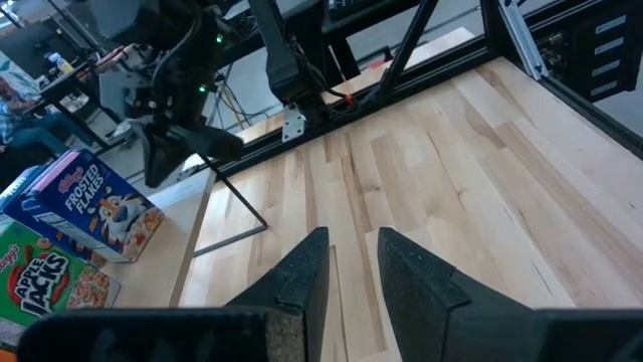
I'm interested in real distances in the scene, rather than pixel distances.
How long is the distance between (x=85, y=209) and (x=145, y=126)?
0.360 feet

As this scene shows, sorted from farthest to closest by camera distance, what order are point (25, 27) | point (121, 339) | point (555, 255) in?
point (25, 27) → point (555, 255) → point (121, 339)

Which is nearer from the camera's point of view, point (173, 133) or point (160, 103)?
point (160, 103)

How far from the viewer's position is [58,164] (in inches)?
13.20

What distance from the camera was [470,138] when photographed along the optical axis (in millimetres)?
483

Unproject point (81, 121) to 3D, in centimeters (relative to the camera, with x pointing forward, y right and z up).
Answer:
(385.2, -290.2, 75.3)

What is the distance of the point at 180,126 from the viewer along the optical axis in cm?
37.0

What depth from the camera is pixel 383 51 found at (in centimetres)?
178.5

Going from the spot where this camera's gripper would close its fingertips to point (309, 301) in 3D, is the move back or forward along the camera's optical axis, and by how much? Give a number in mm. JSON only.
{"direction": "back", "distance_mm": 46}

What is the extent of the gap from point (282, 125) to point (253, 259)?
362mm

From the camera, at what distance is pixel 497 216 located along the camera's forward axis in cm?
37.8

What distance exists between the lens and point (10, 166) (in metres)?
3.799

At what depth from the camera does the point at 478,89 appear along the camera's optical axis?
0.551m

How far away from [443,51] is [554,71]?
0.676ft

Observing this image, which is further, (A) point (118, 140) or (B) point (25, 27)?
(A) point (118, 140)

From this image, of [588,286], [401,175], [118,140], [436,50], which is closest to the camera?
[588,286]

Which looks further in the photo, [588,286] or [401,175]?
[401,175]

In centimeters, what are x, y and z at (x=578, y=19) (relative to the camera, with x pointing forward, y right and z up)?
(54.4, 42.9, 27.8)

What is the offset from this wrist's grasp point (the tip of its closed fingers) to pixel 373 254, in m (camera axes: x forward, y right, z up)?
(0.310, 0.053, -0.072)

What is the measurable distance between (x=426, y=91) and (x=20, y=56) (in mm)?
4527

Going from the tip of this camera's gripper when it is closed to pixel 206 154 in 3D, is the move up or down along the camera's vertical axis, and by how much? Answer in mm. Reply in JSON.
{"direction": "up", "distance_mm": 50}

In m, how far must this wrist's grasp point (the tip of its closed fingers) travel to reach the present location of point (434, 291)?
0.046

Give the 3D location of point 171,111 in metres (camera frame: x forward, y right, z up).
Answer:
(0.356, -0.169, 0.080)

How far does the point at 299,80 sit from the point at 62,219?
40.3cm

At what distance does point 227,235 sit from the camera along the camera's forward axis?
0.581 meters

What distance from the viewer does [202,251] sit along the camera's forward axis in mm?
582

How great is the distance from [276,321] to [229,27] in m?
0.407
